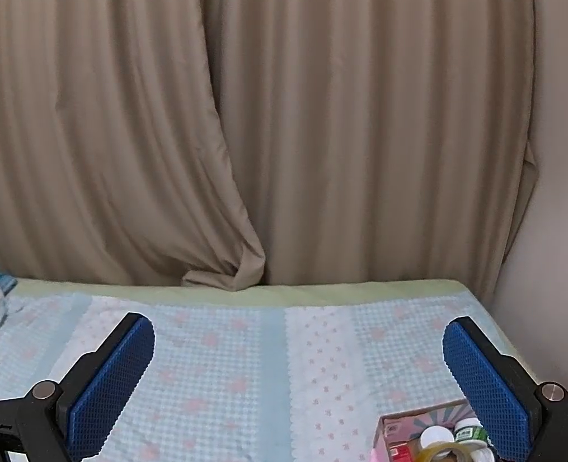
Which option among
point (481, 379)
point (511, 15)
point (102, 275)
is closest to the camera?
point (481, 379)

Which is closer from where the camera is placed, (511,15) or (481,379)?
(481,379)

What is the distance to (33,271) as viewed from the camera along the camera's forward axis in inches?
39.31

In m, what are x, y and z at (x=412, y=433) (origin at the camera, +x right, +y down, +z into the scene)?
(0.231, 0.374, 0.521)

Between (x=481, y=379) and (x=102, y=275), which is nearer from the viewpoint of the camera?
(x=481, y=379)

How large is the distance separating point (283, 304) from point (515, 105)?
0.860 metres

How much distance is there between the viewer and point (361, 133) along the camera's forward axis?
0.821 meters

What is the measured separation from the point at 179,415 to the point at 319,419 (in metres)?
0.290

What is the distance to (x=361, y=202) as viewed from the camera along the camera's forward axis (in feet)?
2.978

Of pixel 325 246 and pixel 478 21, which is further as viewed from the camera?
pixel 325 246

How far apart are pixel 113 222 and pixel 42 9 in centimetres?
71.0

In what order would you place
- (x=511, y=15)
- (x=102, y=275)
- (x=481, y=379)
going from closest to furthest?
(x=481, y=379), (x=511, y=15), (x=102, y=275)

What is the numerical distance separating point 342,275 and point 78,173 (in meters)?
0.845

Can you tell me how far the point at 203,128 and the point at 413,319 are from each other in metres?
0.738

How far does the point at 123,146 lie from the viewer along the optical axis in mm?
819

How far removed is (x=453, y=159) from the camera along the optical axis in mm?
838

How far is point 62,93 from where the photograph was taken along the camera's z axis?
777mm

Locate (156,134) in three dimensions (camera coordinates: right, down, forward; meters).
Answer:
(-0.325, -0.244, 0.812)

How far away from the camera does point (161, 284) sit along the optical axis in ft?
3.437

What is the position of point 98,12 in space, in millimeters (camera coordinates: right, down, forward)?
(-499, -575, 676)

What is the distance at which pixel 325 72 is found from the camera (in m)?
0.784

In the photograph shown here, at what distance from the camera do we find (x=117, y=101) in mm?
770

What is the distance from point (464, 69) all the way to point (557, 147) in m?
0.313
